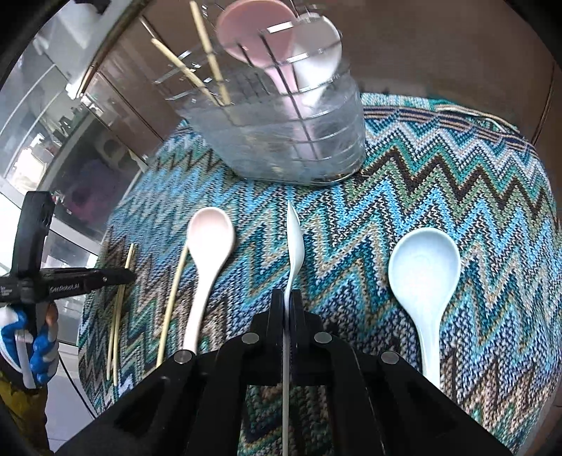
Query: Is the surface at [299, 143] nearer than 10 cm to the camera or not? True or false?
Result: False.
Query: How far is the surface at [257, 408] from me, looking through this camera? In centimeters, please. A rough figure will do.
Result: 12
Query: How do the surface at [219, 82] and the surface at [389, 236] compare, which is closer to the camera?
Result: surface at [219, 82]
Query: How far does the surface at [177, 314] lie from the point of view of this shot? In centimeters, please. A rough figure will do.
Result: 17
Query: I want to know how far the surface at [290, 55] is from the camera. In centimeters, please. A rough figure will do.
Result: 8
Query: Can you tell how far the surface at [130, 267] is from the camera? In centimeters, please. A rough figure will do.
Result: 23
